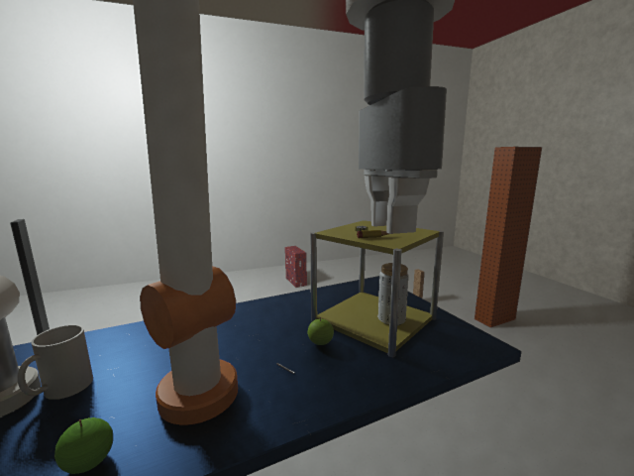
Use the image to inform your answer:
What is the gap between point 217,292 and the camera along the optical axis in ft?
1.750

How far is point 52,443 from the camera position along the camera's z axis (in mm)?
494

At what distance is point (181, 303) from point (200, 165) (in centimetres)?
21.0

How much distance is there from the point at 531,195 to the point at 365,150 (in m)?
2.408

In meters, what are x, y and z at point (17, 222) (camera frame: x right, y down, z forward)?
(-1.691, -0.087, 1.814)

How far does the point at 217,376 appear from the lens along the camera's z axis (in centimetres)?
57.0

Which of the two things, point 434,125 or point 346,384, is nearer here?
point 434,125

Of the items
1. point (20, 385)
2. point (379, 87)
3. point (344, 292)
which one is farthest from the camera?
point (344, 292)

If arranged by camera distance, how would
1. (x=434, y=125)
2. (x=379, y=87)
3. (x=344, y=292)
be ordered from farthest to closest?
(x=344, y=292), (x=379, y=87), (x=434, y=125)

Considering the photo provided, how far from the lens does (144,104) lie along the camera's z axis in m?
0.434

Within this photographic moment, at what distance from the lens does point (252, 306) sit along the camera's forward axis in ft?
3.107

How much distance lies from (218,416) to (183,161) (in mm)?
421

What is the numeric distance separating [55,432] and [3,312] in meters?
0.220

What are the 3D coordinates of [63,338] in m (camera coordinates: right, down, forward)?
(-0.499, 0.198, 0.633)

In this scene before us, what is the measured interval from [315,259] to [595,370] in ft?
6.791

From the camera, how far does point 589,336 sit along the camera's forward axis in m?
2.223

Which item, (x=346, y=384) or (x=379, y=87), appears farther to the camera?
(x=346, y=384)

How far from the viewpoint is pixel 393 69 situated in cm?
23.6

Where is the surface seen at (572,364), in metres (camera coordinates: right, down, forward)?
(1.530, 0.758, 1.927)

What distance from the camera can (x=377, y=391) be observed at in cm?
60.1

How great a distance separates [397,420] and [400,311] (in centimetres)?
101.2

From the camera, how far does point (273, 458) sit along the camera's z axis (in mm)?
486
